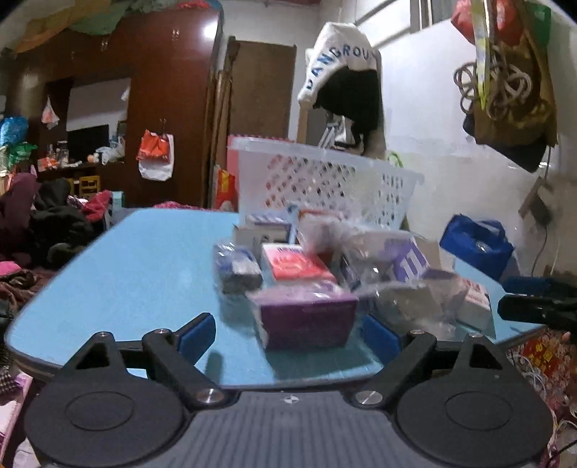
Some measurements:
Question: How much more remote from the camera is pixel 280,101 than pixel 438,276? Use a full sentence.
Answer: Depth-wise, pixel 280,101 exceeds pixel 438,276 by 245.9 cm.

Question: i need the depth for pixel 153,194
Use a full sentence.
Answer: Pixel 153,194 lies at roughly 228.1 cm from the camera.

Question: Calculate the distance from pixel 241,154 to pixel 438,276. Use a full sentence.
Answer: The vector from pixel 241,154 to pixel 438,276 has a length of 26.4 cm.

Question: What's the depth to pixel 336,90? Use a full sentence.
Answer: In this image, the depth of pixel 336,90 is roughly 122.7 cm.

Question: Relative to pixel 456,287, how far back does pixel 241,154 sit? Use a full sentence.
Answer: The depth of pixel 241,154 minus the depth of pixel 456,287 comes out to 12.0 cm.

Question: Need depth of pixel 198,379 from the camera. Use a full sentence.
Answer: The camera is separated from pixel 198,379 by 6.6 cm.

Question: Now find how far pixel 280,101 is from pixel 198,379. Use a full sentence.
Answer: Measured point to point, pixel 198,379 and pixel 280,101 are 314.1 cm apart.

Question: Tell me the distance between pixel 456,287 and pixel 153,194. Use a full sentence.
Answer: The estimated distance from pixel 153,194 to pixel 456,287 is 259.7 cm.

